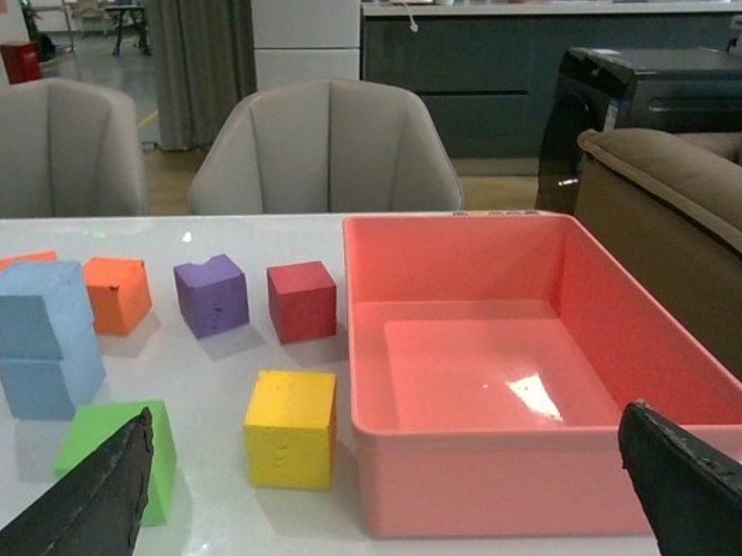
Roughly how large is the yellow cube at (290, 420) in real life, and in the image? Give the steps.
True size ≈ 8.4 cm
Opposite edges: (287, 486), (293, 372)
Size in the image = √((293 - 287)² + (486 - 372)²) = 114 px
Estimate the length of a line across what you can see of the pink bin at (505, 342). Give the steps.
True size ≈ 29.2 cm
Opposite edges: (352, 377), (727, 372)
Size in the image = √((727 - 352)² + (377 - 372)²) = 375 px
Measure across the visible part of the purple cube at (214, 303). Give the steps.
True size ≈ 7.3 cm
Opposite edges: (204, 263), (222, 330)
Size in the image = √((222 - 204)² + (330 - 263)²) = 69 px
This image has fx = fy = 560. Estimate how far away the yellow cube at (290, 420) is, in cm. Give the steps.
Distance = focal length · true size / size in the image = 560 · 8.4 / 114 = 41.3 cm
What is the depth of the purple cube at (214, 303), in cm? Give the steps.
Distance = focal length · true size / size in the image = 560 · 7.3 / 69 = 59.2 cm
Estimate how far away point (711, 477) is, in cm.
7.8
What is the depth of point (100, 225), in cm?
87.0
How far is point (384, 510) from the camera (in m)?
0.358
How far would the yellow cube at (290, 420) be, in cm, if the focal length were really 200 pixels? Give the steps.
Distance = focal length · true size / size in the image = 200 · 8.4 / 114 = 14.7 cm
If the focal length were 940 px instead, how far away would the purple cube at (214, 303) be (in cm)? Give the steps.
Distance = focal length · true size / size in the image = 940 · 7.3 / 69 = 99.4 cm
